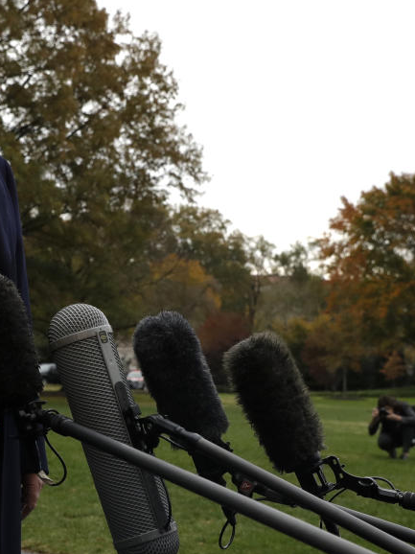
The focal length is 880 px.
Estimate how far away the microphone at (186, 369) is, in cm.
233.0
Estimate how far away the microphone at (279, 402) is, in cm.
238.5
